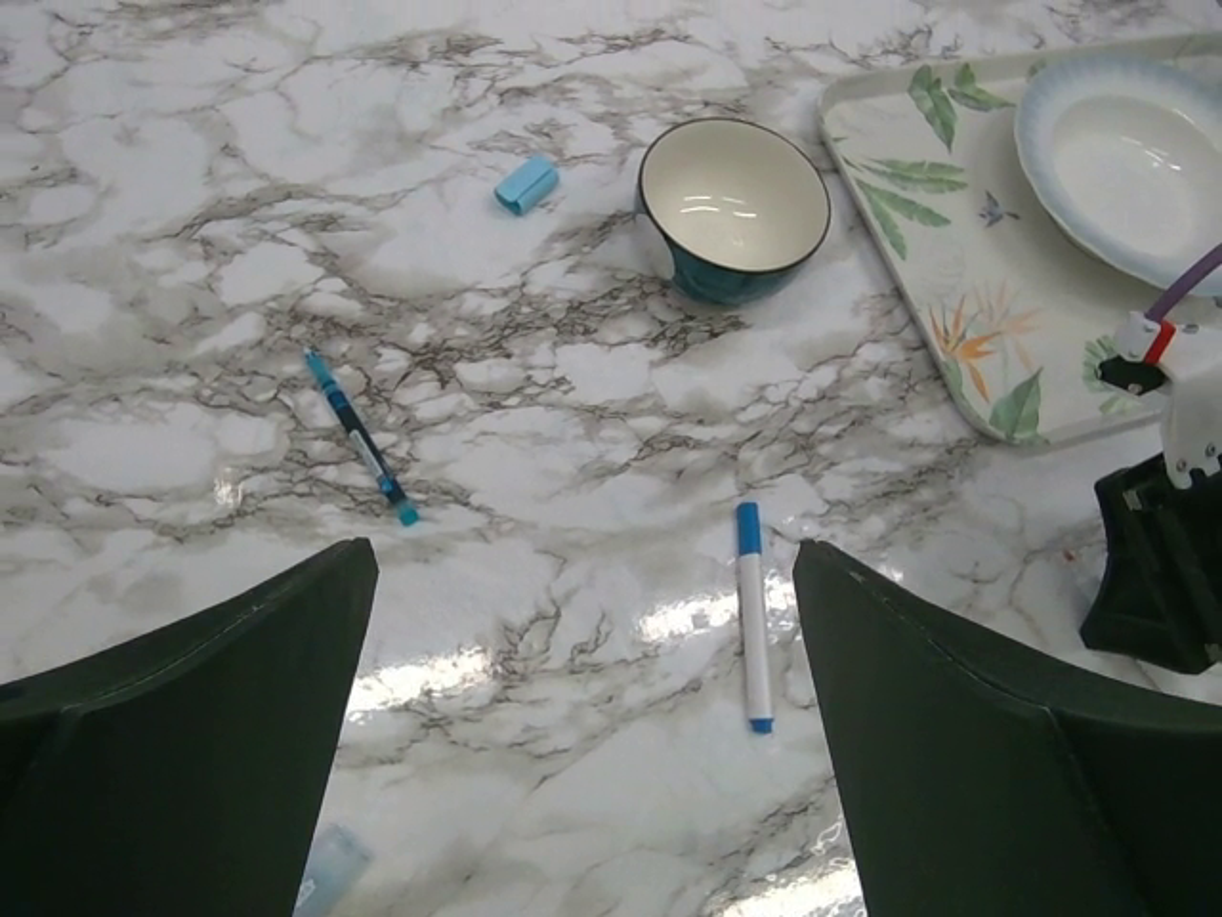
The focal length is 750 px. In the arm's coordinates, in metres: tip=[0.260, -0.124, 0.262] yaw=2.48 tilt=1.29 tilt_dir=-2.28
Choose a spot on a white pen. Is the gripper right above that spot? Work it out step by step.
White pen: at (753, 616)
Going straight down, the gripper lands at: (530, 703)
Error right in the image ≈ 0.116 m
Error up in the image ≈ 0.046 m
Image right, in the arm's axes = (cos(yaw), sin(yaw)) = (cos(2.48), sin(2.48)) = (-0.789, 0.614)
Image up, in the arm's axes = (-sin(yaw), cos(yaw)) = (-0.614, -0.789)
Move = error right * image right + error up * image up = 0.116 * (-0.789, 0.614) + 0.046 * (-0.614, -0.789) = (-0.120, 0.035) m
Goal = tip + move = (0.260, -0.124) + (-0.120, 0.035) = (0.140, -0.089) m
Distance to move = sqrt((-0.120)^2 + 0.035^2) = 0.125 m
Lined up (within 0.02 m)? 0.125 >= 0.02, so no
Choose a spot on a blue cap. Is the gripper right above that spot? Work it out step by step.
Blue cap: at (531, 182)
Going straight down, the gripper lands at: (530, 703)
Error right in the image ≈ -0.014 m
Error up in the image ≈ 0.311 m
Image right, in the arm's axes = (cos(yaw), sin(yaw)) = (cos(2.48), sin(2.48)) = (-0.789, 0.614)
Image up, in the arm's axes = (-sin(yaw), cos(yaw)) = (-0.614, -0.789)
Move = error right * image right + error up * image up = -0.014 * (-0.789, 0.614) + 0.311 * (-0.614, -0.789) = (-0.180, -0.254) m
Goal = tip + move = (0.260, -0.124) + (-0.180, -0.254) = (0.080, -0.378) m
Distance to move = sqrt((-0.180)^2 + (-0.254)^2) = 0.311 m
Lined up (within 0.02 m)? 0.311 >= 0.02, so no
